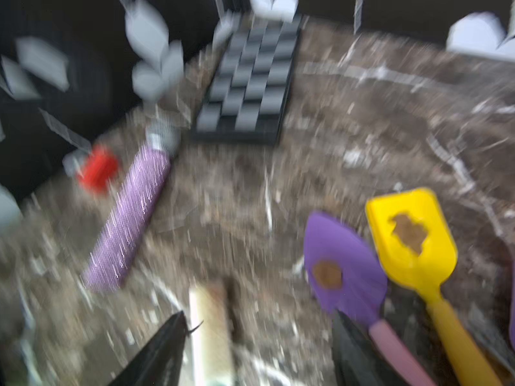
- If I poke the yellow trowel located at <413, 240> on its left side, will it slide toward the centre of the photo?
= no
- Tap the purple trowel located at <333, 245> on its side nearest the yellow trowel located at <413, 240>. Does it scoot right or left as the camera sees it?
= left
